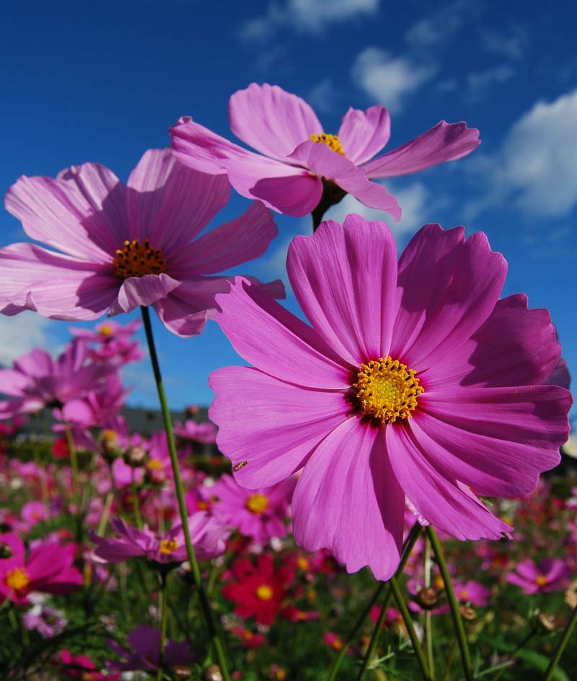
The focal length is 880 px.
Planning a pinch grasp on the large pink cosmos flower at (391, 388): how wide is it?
7 cm
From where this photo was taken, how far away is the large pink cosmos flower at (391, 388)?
Its depth is about 19 cm.
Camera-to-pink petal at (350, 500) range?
The camera is 17 cm from the pink petal at (350, 500).
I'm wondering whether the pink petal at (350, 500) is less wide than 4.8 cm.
yes
